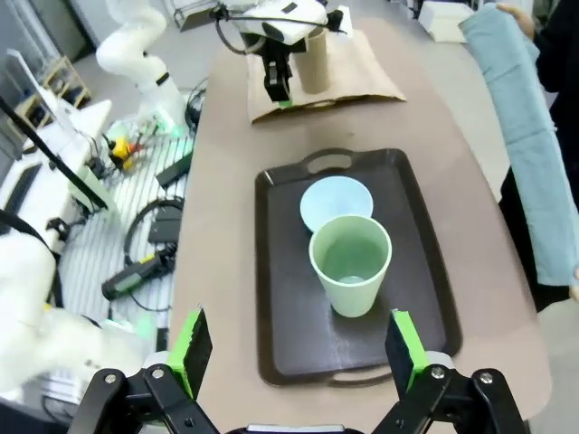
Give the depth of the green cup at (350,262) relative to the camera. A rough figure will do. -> 438 mm
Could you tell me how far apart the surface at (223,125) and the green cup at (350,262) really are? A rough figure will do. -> 501 mm
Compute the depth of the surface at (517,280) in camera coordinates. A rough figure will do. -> 436 mm
